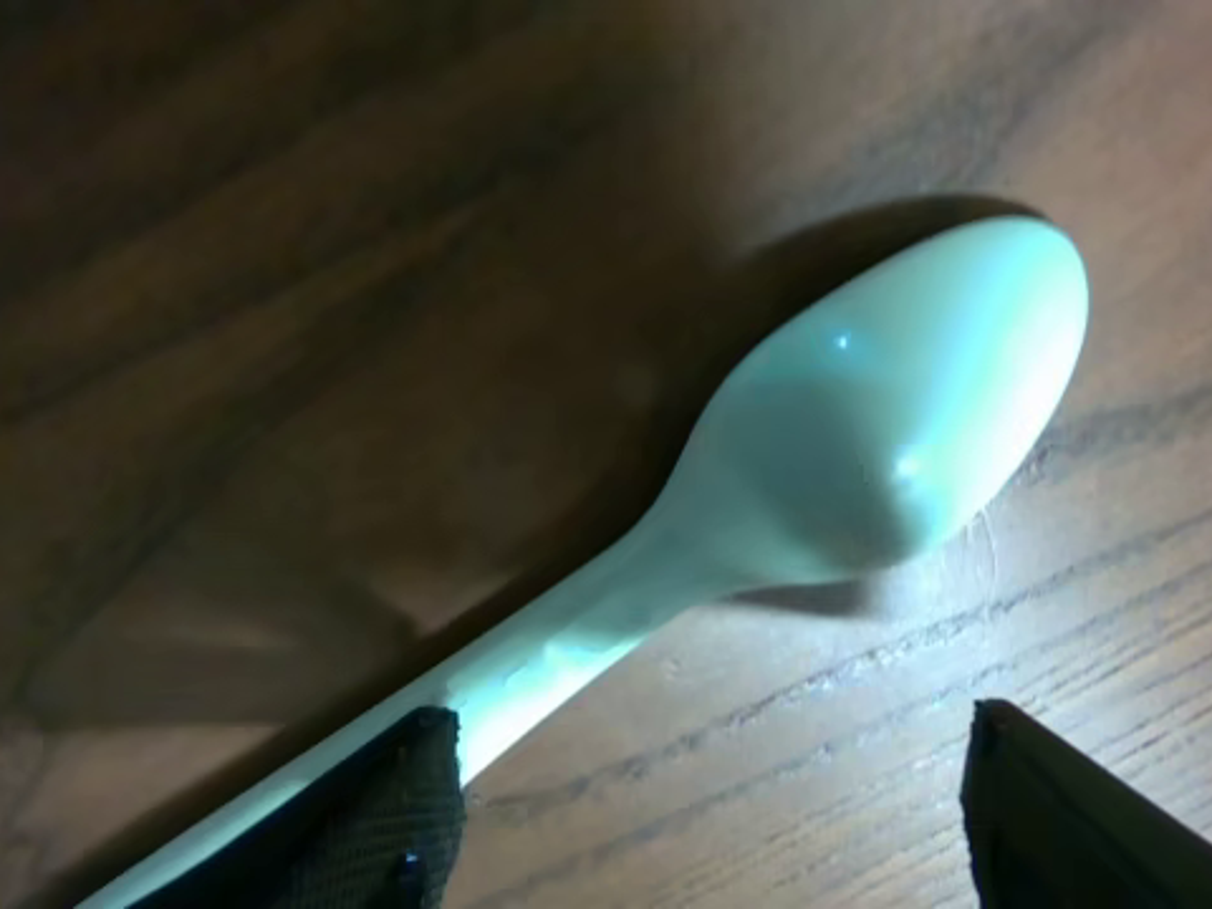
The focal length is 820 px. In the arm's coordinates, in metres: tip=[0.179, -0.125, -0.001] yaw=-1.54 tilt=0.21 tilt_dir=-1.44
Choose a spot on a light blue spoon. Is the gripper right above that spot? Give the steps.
Light blue spoon: pixel (872, 425)
Spot straight below the gripper: (667, 673)
Gap right in the image ≈ 0.020 m
Gap up in the image ≈ 0.037 m
Image right, in the arm's axes = (cos(yaw), sin(yaw)) = (cos(-1.54), sin(-1.54)) = (0.031, -1.000)
Image up, in the arm's axes = (-sin(yaw), cos(yaw)) = (1.000, 0.031)
Move = gap right · image right + gap up · image up = 0.020 · (0.031, -1.000) + 0.037 · (1.000, 0.031) = (0.038, -0.019) m
Goal = tip + move = (0.179, -0.125) + (0.038, -0.019) = (0.217, -0.144) m
Distance to move = √(0.038² + (-0.019)²) = 0.042 m
Lined up (within 0.02 m)? 0.042 ≥ 0.02, so no
